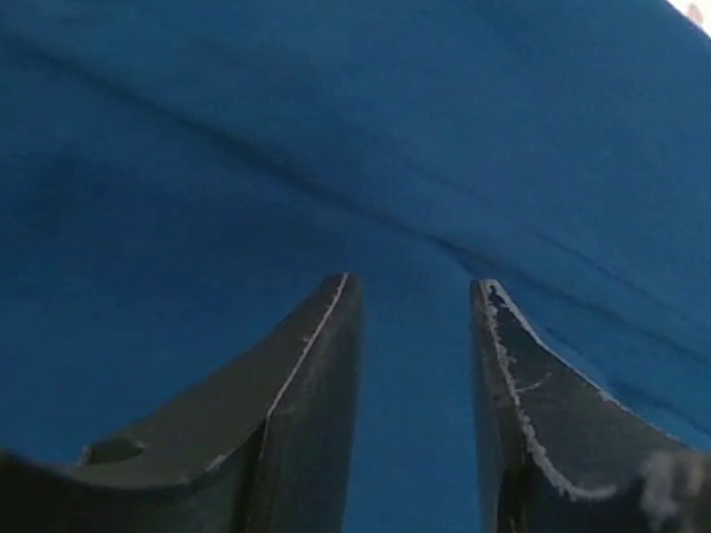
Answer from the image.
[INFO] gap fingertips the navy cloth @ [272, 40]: 8 cm
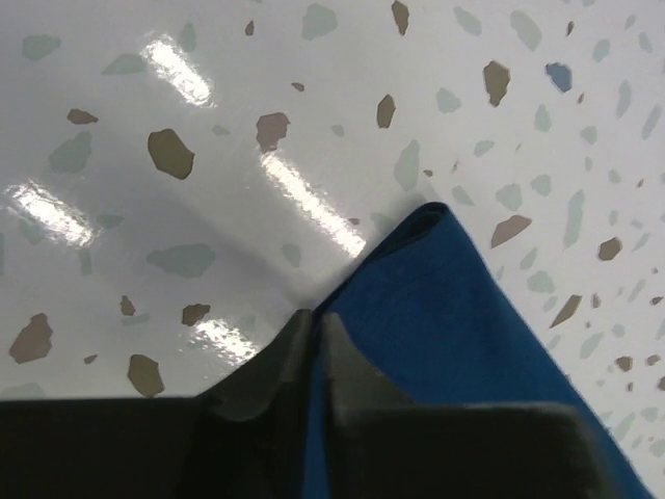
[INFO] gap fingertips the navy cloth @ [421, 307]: 7 cm
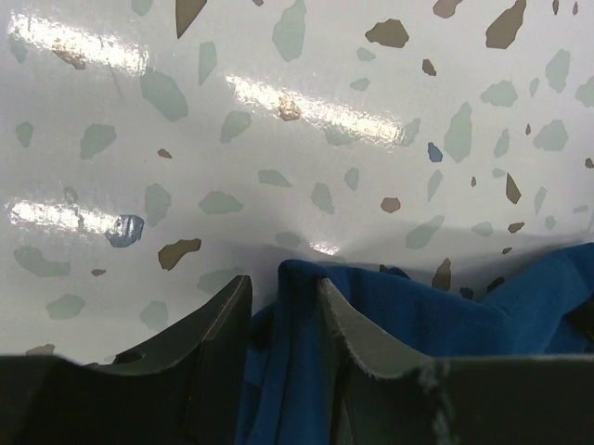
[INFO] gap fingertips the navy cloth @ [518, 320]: 11 cm
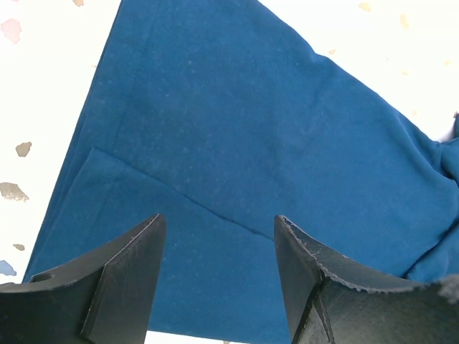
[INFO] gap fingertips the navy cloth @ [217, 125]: 12 cm
